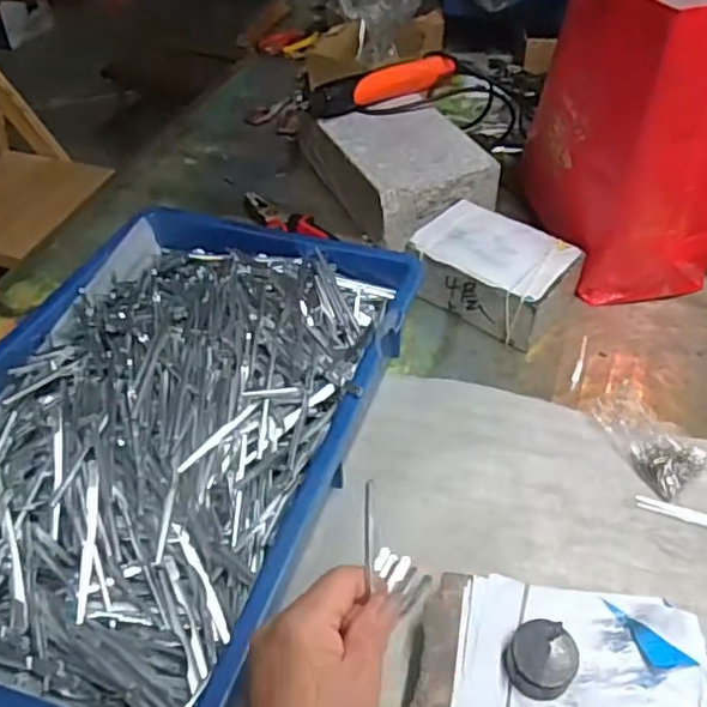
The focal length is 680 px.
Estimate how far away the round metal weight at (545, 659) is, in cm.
39.0
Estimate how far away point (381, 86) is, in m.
0.775
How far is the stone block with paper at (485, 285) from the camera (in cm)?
67.4
